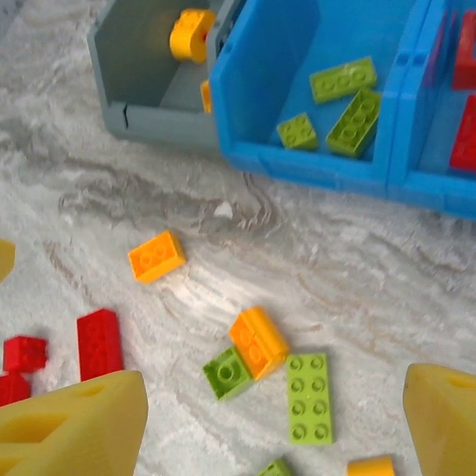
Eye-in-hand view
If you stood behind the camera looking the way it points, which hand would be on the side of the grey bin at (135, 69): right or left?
left
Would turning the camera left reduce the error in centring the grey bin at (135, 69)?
yes
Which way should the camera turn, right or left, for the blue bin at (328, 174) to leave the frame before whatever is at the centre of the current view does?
left
